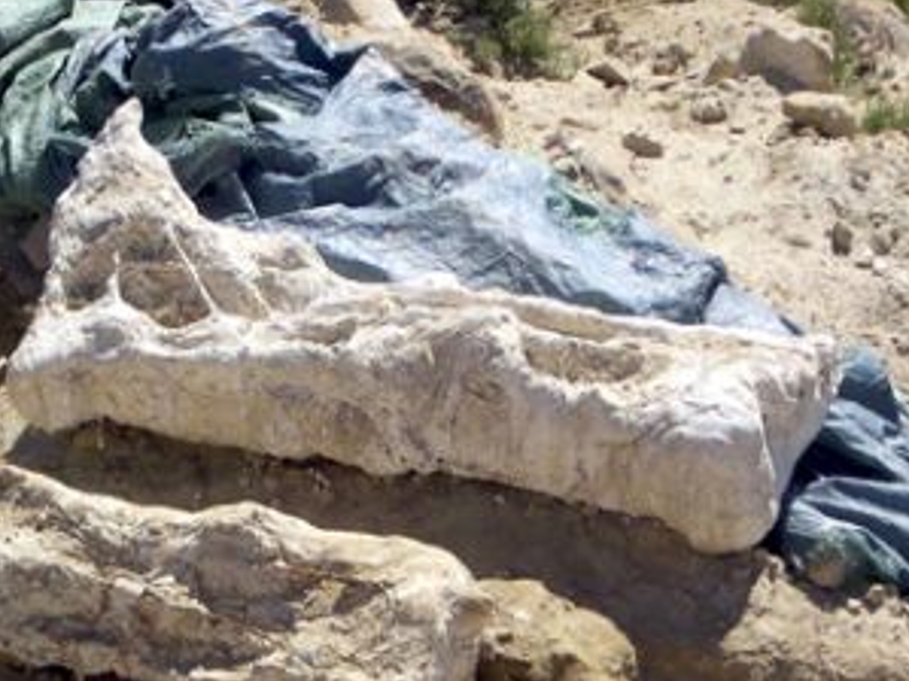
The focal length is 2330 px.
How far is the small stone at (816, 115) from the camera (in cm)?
1025.0
